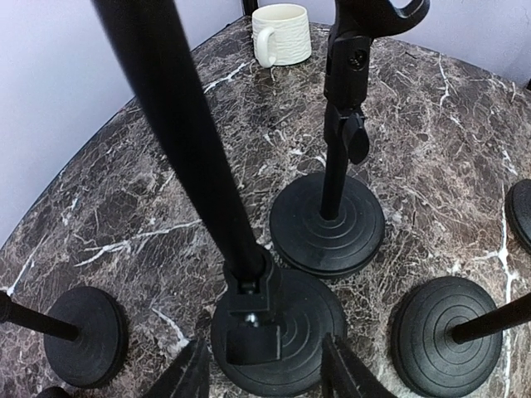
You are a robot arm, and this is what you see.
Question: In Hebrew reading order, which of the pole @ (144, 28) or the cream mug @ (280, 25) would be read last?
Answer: the pole

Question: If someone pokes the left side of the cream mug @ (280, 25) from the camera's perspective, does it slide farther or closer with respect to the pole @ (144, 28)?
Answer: farther

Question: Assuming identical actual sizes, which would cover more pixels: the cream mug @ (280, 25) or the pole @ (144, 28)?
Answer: the pole

